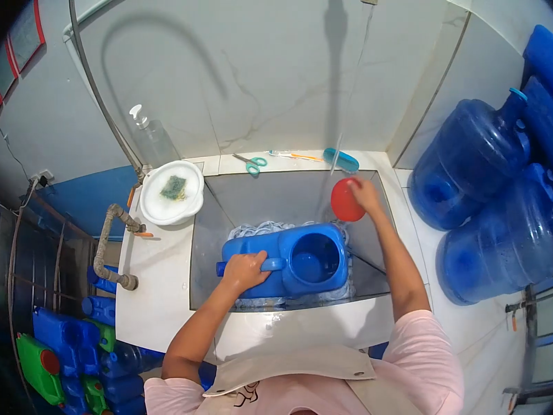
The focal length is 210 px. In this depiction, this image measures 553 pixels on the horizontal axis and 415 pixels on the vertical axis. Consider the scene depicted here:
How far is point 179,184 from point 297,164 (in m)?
0.369

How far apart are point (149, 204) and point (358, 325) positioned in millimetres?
640

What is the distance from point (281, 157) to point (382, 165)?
0.349 meters

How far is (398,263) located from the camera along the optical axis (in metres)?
0.353

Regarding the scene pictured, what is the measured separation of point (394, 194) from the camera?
614mm

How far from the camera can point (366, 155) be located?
2.244ft

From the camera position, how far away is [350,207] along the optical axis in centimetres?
55.1

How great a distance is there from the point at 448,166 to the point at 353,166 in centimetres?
30.3

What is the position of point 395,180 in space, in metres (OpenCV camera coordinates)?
(0.404, -0.092, 0.638)

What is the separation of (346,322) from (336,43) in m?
0.665

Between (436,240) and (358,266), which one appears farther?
(358,266)

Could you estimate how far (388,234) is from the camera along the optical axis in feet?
1.336

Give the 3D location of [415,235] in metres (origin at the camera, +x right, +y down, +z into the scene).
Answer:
(0.419, 0.085, 0.543)

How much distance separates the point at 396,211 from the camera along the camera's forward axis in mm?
585

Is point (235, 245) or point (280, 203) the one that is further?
point (280, 203)

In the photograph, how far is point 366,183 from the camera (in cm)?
49.5

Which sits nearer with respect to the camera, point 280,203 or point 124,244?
point 124,244

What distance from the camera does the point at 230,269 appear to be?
442 mm

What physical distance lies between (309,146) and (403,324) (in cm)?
57.5

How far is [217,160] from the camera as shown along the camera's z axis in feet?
2.246

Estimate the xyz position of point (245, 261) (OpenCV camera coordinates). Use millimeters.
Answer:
(-66, 114, 437)
